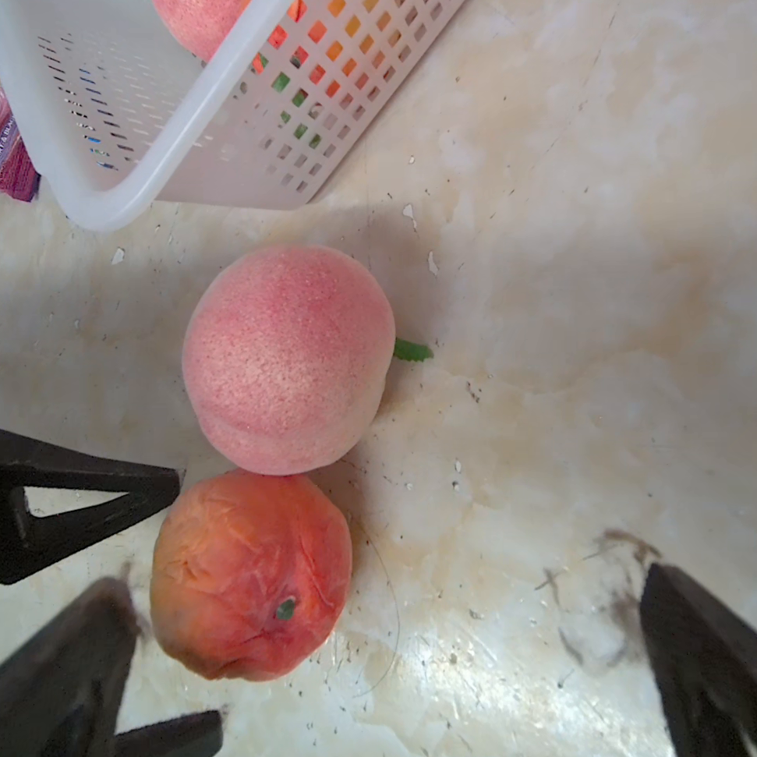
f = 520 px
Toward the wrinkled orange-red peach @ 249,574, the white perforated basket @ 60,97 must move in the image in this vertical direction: down.
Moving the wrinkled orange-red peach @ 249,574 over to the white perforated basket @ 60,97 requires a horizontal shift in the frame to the left.
